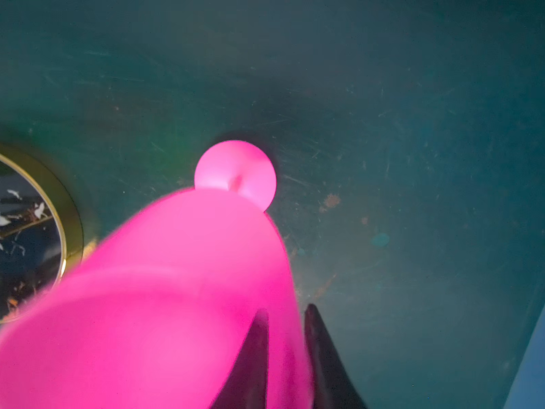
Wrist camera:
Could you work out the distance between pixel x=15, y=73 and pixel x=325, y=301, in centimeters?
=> 34.2 cm
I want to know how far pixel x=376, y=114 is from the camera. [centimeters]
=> 20.8 cm
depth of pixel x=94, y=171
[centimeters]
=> 21.4 cm
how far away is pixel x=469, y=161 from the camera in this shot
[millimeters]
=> 223 mm
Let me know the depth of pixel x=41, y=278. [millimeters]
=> 219 mm
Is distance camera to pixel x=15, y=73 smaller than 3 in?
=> no
